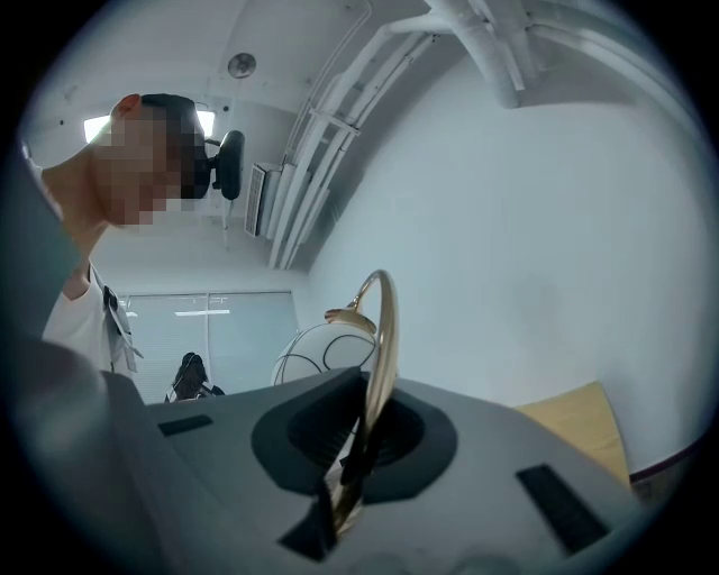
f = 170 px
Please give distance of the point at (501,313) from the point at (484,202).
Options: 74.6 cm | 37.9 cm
37.9 cm
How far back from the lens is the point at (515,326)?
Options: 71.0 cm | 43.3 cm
43.3 cm
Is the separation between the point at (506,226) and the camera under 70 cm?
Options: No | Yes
Yes
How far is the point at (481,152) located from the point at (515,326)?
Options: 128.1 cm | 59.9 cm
59.9 cm
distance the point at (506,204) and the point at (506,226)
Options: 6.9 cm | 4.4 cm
6.9 cm
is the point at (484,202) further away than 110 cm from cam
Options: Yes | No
No
